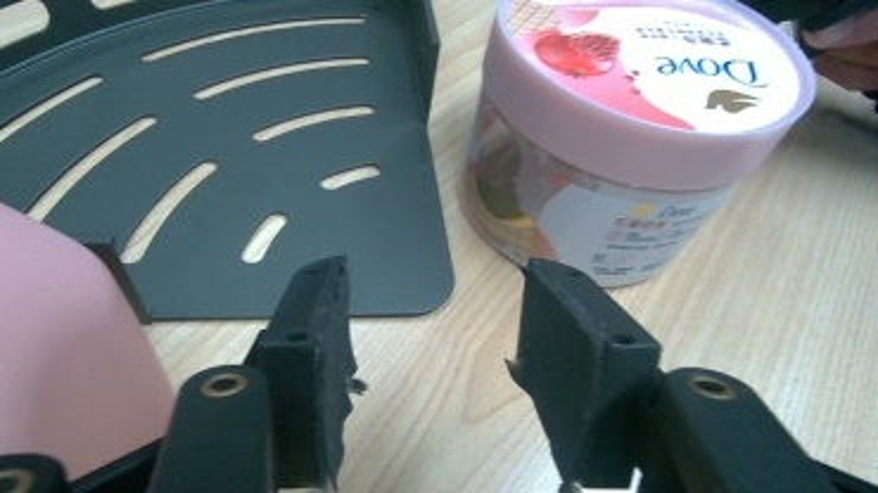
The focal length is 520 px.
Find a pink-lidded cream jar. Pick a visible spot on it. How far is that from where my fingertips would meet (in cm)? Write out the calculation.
Where the fingertips would meet: at (433, 319), depth: about 11.4 cm
Pink-lidded cream jar: at (646, 95), depth: about 13.9 cm
Forward = object depth - fingertip depth = 13.9 - 11.4 = 2.5 cm
Right of the fingertips: about 6.0 cm
Down from the fingertips: about -5.9 cm
Straight-line distance = sqrt(forward^2 + right^2 + down^2) = sqrt(2.5^2 + 6.0^2 + (-5.9)^2) = 8.8 cm
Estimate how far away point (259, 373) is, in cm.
7.4
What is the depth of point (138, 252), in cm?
18.0
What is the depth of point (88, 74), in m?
0.233
